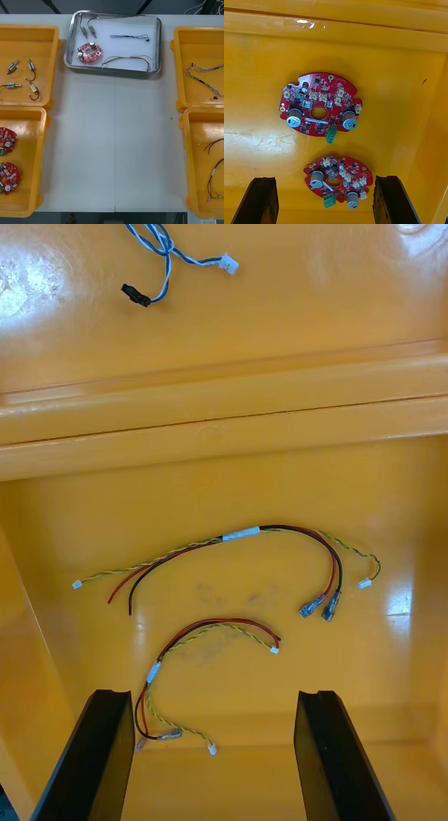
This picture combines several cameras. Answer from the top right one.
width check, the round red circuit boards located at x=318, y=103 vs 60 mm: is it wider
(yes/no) Yes
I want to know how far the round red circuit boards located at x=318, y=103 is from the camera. In camera coordinates, the round red circuit boards located at x=318, y=103 has a depth of 24.7 cm.
